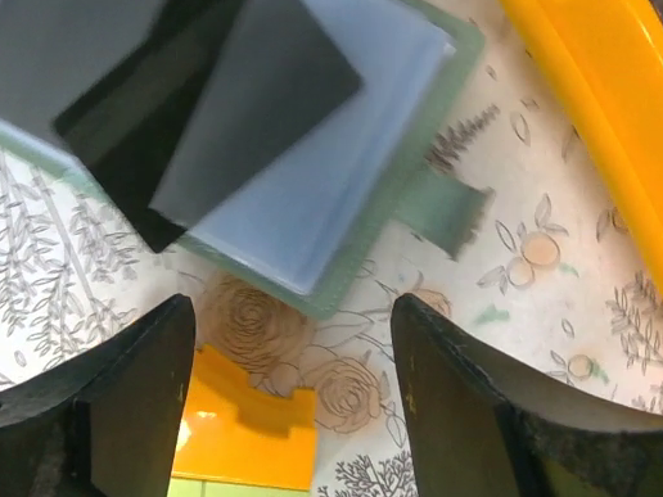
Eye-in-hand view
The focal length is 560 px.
How far off is the surface at (x=88, y=99) from whoever took this picture? 0.169 m
Can you estimate how far the surface at (x=113, y=423) is from the surface at (x=203, y=337)? 0.106 m
From the camera's viewpoint, is the surface at (x=284, y=349) closer in than the surface at (x=67, y=483)? Write 1 for yes and 0 for no. 0
what is distance of the surface at (x=604, y=121) to the camera 0.150 m
How far is the surface at (x=113, y=423) from where the picture was taken? 0.084 m
From the surface at (x=604, y=121), how far is the surface at (x=67, y=483)? 0.147 m
